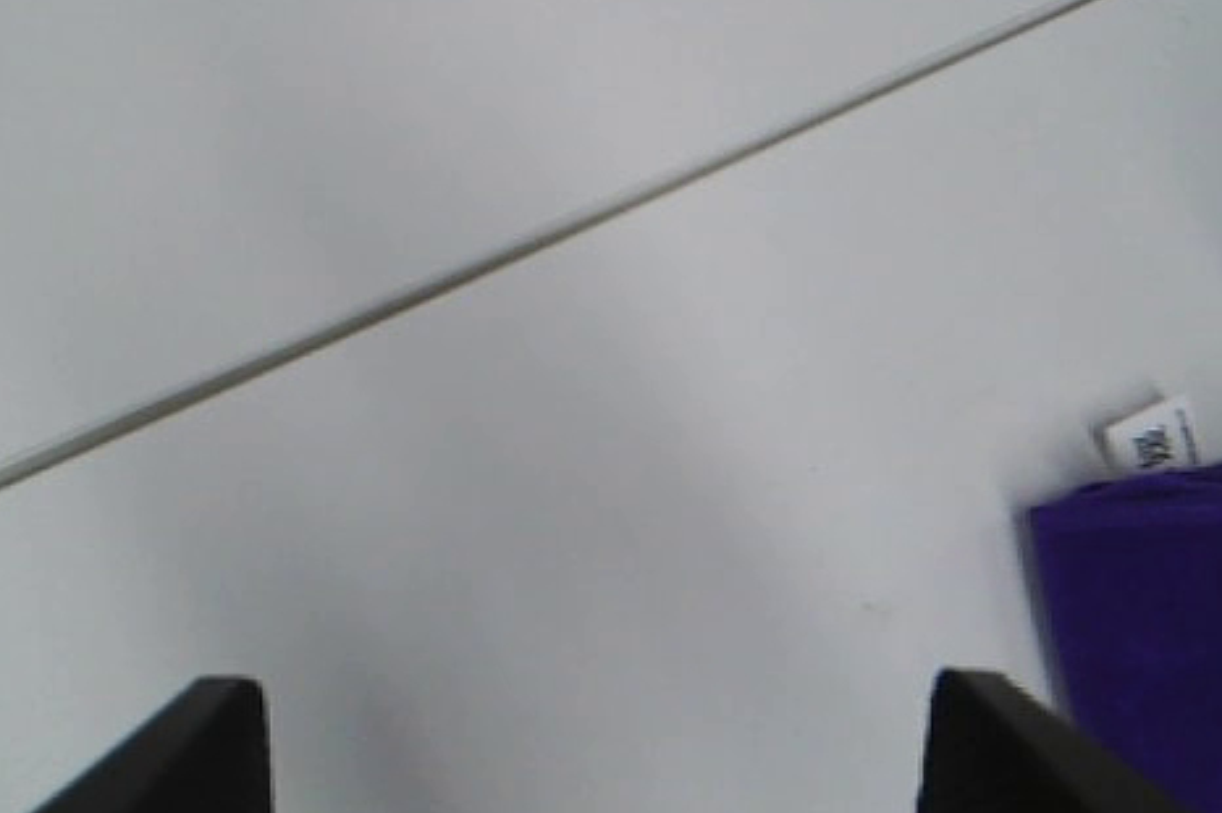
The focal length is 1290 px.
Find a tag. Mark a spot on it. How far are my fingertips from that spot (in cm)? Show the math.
Where the fingertips would meet: pixel (592, 768), depth ≈ 12.1 cm
Tag: pixel (1147, 436), depth ≈ 36.3 cm
Forward = object depth − fingertip depth = 36.3 − 12.1 = 24.2 cm
Right of the fingertips ≈ 15.4 cm
Down from the fingertips ≈ -2.9 cm
Total distance = √(forward² + right² + down²) = √(24.2² + 15.4² + (-2.9)²) = 28.8 cm
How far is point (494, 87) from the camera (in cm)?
38.3
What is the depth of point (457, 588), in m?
0.34
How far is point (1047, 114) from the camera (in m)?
0.39
